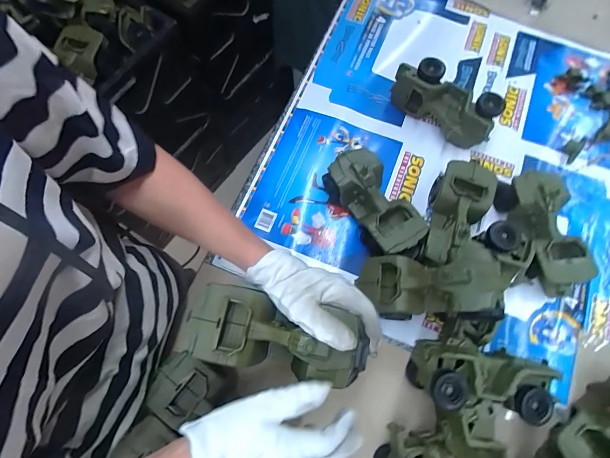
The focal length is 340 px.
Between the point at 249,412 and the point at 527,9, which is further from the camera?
the point at 527,9

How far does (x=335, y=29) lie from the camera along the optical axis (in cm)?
69.2

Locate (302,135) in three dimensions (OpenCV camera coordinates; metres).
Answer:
(-0.005, -0.169, 0.616)

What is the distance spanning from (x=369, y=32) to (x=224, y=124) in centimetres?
57.8

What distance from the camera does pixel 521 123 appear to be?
63.4 centimetres

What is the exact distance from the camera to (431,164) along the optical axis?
0.60 metres

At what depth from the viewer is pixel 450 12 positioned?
2.347 ft

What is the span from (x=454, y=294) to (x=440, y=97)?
1.193ft

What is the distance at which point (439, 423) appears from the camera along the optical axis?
43.2 centimetres

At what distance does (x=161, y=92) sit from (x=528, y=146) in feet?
2.60

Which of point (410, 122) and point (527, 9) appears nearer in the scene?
point (410, 122)

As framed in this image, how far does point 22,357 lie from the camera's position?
210mm

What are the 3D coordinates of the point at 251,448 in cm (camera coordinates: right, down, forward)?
(-4.5, 18.2, 28.5)

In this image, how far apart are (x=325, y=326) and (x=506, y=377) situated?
0.27 m

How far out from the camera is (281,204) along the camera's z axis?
1.874 feet

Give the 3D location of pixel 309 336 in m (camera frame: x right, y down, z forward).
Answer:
(0.004, 0.105, 0.334)

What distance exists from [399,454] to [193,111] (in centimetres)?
89.8

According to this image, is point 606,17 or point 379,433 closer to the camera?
point 379,433

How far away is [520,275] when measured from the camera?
49.0cm

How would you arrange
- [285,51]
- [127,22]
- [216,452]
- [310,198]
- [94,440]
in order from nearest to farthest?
[216,452] < [94,440] < [310,198] < [127,22] < [285,51]

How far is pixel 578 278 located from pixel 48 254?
604 millimetres

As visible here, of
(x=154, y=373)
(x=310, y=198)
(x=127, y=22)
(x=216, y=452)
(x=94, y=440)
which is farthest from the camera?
(x=127, y=22)

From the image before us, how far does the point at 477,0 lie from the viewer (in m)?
0.73
